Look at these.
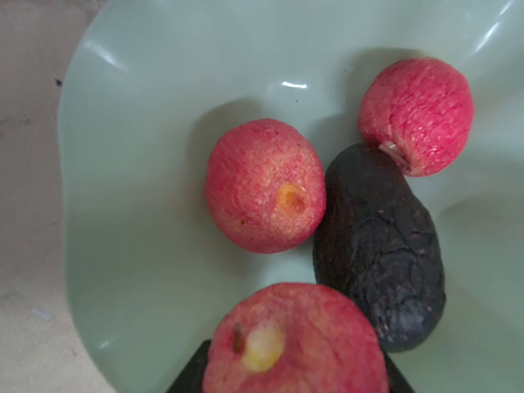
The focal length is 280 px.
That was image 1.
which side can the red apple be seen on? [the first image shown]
right

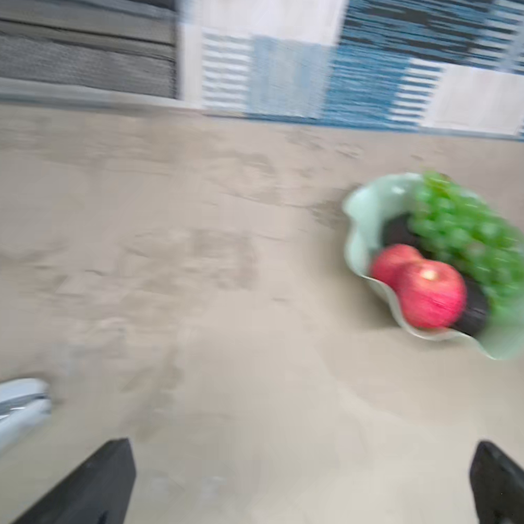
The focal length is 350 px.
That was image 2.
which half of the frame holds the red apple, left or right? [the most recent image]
right

